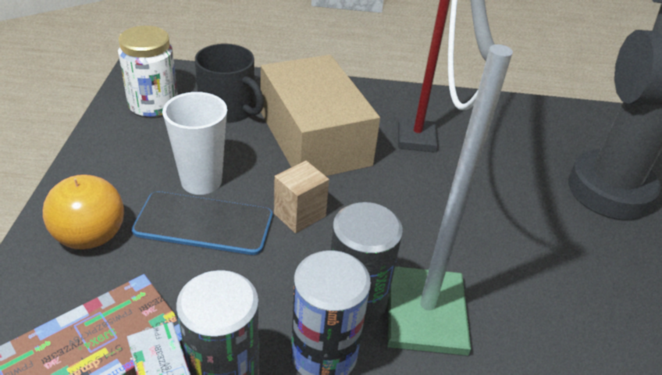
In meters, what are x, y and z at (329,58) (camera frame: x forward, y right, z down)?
(0.878, -0.003, -0.184)

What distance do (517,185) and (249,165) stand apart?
14.29 inches

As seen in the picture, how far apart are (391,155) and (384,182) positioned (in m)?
0.060

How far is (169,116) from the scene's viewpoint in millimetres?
725

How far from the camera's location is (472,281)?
69.5cm

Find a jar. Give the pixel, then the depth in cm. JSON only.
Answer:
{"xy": [147, 69], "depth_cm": 82.4}

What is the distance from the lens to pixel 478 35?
19.82 inches

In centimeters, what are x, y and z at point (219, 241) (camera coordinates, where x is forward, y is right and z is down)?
(70.2, -12.8, 6.1)

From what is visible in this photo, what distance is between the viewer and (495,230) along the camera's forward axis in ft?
2.489

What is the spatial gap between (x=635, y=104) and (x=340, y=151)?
1.170 ft

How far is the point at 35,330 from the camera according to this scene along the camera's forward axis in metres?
0.562

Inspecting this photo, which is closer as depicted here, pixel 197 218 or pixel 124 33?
pixel 197 218

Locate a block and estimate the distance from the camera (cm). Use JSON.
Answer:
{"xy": [300, 196], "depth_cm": 69.4}

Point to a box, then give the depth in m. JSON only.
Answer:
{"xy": [318, 115], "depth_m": 0.774}

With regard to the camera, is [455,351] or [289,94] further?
[289,94]

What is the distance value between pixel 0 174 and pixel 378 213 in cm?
191.0

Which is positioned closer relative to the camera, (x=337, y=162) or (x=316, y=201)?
(x=316, y=201)

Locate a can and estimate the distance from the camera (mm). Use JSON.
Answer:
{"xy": [219, 324], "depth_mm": 484}

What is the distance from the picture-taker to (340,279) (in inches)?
20.73

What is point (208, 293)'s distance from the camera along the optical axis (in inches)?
19.90

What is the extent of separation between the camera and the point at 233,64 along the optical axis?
909 mm
